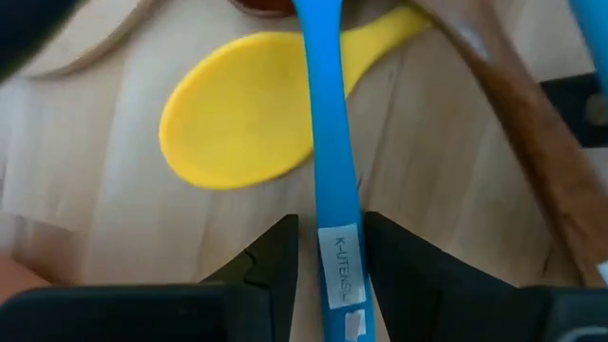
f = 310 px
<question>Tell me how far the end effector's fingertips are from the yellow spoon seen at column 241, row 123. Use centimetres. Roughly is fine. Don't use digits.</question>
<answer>five centimetres</answer>
